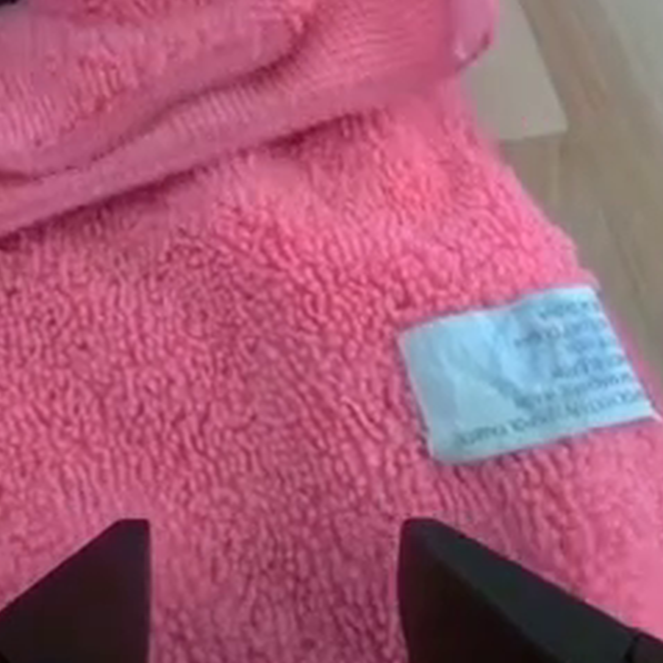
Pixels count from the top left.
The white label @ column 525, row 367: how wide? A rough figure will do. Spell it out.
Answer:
Two centimetres.
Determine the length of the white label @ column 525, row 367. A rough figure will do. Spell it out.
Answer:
Three centimetres.
